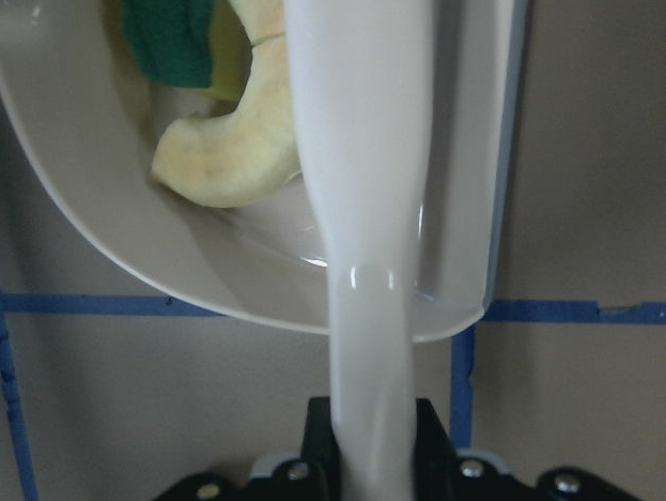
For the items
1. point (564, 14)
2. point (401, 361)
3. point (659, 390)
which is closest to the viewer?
point (401, 361)

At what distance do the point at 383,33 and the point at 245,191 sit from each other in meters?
0.084

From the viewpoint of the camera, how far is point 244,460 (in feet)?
0.833

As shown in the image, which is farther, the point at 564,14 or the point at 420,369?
the point at 420,369

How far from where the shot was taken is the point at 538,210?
20.1 cm

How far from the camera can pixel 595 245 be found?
0.658 feet

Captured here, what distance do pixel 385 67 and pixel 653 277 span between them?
14.8 centimetres

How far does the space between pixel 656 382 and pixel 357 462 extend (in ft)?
0.499

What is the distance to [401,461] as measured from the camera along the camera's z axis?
0.431 ft

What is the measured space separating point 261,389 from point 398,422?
124 mm

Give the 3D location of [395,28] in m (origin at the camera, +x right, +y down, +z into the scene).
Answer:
(0.016, -0.058, 0.128)

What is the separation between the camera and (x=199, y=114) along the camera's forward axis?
19.5cm

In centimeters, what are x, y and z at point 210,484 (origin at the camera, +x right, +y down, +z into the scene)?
(-2.6, 5.0, 10.6)

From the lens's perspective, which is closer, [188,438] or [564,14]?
[564,14]

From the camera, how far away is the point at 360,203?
0.438 feet

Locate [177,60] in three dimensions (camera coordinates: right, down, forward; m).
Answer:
(-0.059, -0.073, 0.188)

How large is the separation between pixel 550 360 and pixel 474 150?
0.098m

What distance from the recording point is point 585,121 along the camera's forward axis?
0.191 metres

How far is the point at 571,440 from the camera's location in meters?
0.221

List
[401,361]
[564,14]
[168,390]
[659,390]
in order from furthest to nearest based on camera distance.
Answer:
1. [168,390]
2. [659,390]
3. [564,14]
4. [401,361]

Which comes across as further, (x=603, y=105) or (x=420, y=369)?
(x=420, y=369)

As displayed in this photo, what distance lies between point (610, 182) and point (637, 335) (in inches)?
2.60

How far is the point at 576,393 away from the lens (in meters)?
0.215
